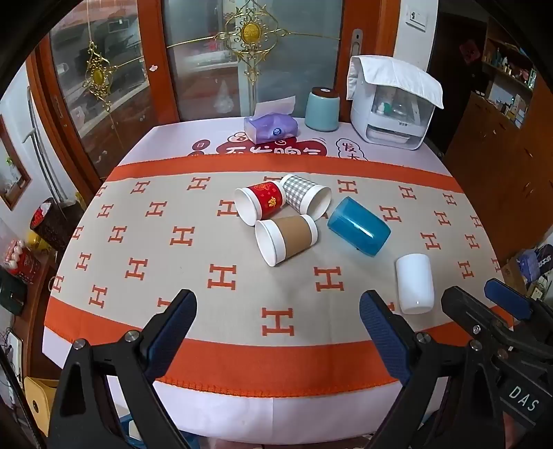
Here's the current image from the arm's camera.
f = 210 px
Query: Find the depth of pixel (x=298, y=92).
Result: 64.6 centimeters
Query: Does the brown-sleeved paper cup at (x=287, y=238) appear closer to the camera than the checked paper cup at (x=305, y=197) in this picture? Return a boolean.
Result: True
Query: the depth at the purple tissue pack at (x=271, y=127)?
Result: 53.5 centimeters
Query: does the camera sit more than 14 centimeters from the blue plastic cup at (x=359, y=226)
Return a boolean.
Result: True
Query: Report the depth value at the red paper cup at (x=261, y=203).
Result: 35.1 centimeters
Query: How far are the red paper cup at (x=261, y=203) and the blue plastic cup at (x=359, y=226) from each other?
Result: 16.8 centimeters
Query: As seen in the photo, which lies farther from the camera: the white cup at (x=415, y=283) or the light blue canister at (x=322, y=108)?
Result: The light blue canister
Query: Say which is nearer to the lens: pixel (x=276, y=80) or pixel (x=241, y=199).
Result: Pixel (x=241, y=199)
